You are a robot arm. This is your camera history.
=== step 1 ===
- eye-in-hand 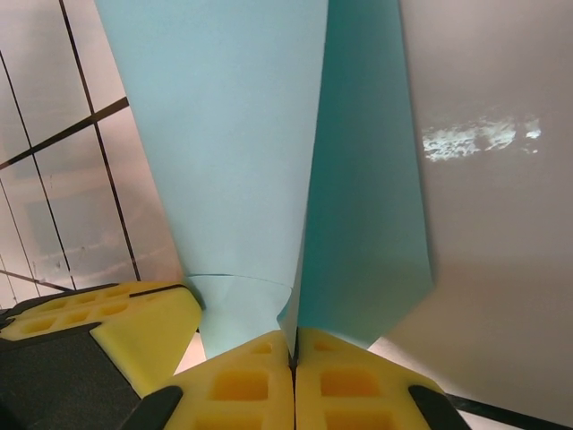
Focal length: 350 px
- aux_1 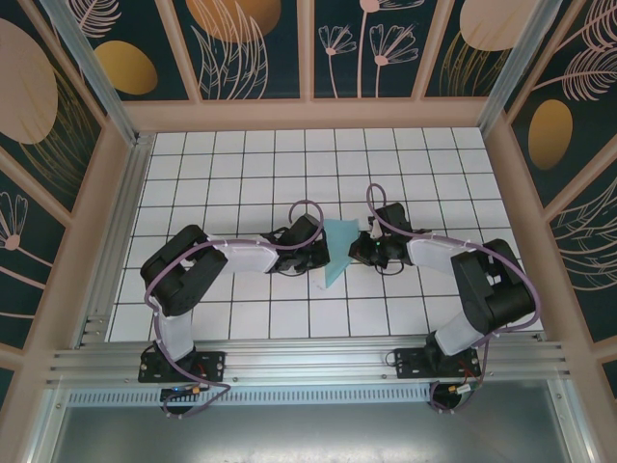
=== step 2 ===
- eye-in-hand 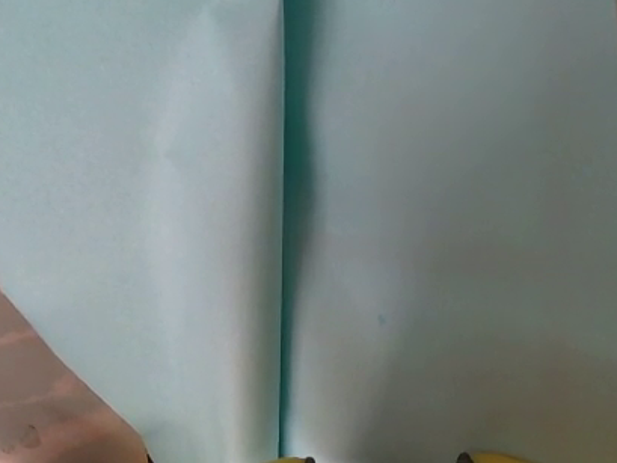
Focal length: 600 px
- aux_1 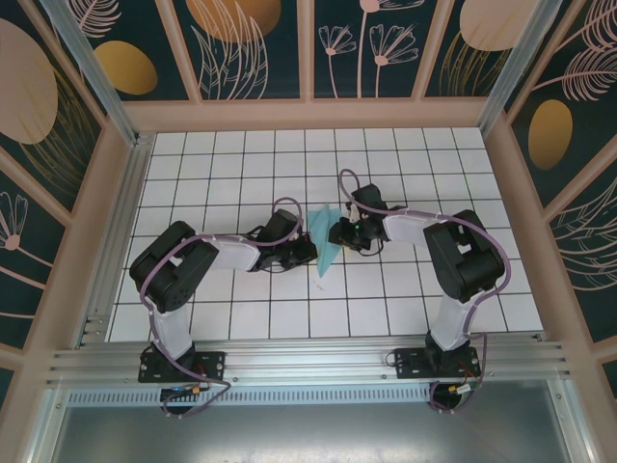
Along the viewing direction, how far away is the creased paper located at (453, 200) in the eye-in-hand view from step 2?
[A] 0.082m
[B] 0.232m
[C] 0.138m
A
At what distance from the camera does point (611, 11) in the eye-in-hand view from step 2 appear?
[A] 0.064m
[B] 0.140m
A
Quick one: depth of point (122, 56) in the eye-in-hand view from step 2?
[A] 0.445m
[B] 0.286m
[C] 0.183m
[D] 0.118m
D
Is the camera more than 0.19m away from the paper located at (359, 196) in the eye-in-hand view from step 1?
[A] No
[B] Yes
A
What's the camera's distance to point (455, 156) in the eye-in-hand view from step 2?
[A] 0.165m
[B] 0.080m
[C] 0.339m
B
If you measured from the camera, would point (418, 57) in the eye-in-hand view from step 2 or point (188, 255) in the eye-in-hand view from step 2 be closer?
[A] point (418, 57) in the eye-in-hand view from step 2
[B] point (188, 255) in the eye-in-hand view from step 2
A
